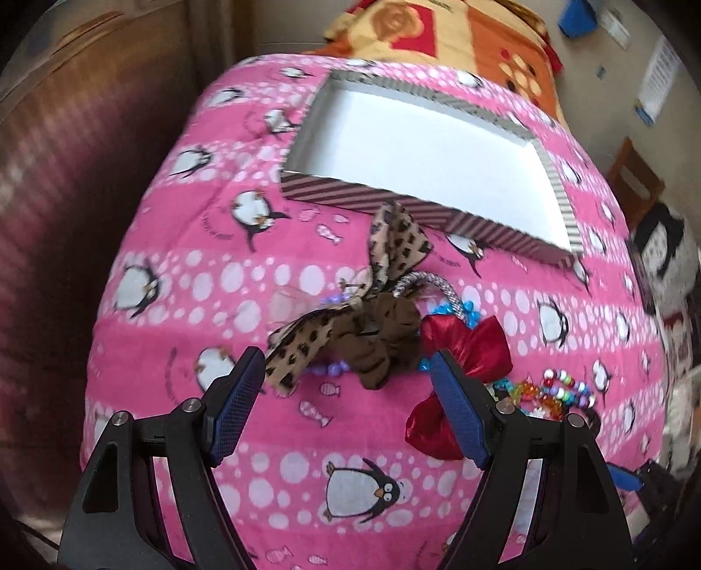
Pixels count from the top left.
Comparing the spot at pixel column 464, row 447 and the spot at pixel column 428, row 311, the more distant object is the spot at pixel column 428, row 311.
Comparing the spot at pixel column 125, row 184 and the leopard bow at column 305, row 346, the more distant object is the spot at pixel column 125, row 184.
Comparing the spot at pixel column 256, row 211 and the spot at pixel column 385, row 430, the more distant object is the spot at pixel column 256, row 211.
The spot at pixel column 143, row 395 sits 14.5 centimeters from the camera.
The image puts the spot at pixel column 413, row 429 at a depth of 14.3 centimeters.
The leopard bow at column 305, row 346 and the spot at pixel column 143, row 395 are 13.4 centimeters apart.
